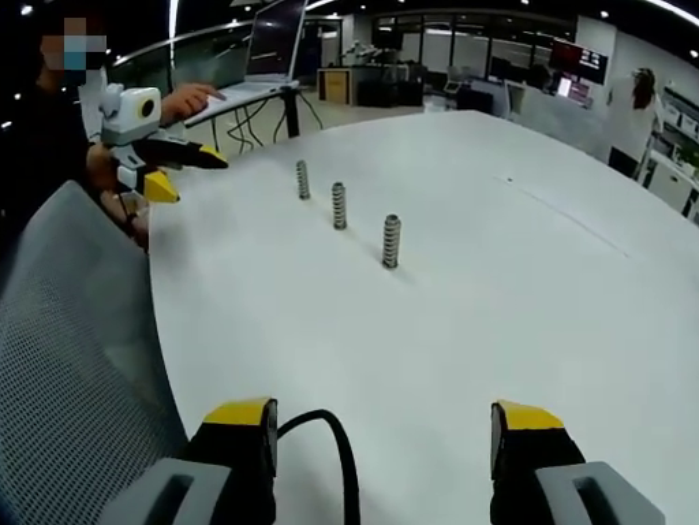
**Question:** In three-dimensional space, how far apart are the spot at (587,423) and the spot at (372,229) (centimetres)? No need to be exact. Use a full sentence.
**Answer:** distance from the spot at (587,423) to the spot at (372,229) is roughly 31 cm

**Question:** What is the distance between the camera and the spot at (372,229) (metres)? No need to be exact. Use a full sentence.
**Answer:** The estimated depth of the spot at (372,229) from the camera is 0.36 m.

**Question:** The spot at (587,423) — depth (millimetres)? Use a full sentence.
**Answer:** The spot at (587,423) has a depth from the camera of 145 mm.

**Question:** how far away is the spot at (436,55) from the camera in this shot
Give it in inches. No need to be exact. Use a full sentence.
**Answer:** From the viewpoint of this photo, the spot at (436,55) is 187 in away.

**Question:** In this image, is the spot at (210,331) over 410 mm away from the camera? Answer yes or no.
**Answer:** No

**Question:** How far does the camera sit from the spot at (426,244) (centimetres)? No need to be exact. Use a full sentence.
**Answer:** From the viewpoint of this photo, the spot at (426,244) is 33 cm away.

